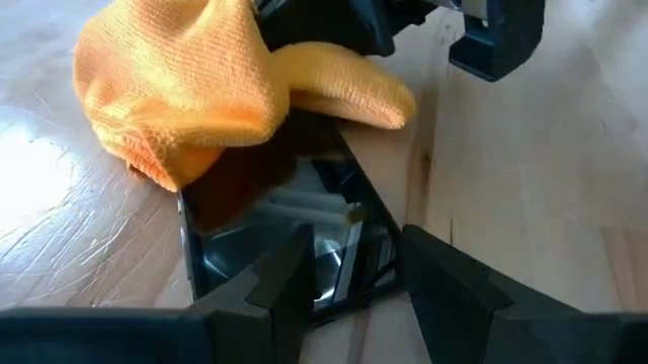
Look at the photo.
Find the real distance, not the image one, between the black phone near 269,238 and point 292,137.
50 mm.

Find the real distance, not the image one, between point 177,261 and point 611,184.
159 mm.

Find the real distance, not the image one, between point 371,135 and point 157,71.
90 mm.

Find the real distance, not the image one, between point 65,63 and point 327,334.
204 mm.

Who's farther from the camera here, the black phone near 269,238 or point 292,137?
Point 292,137.

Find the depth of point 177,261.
112 mm.

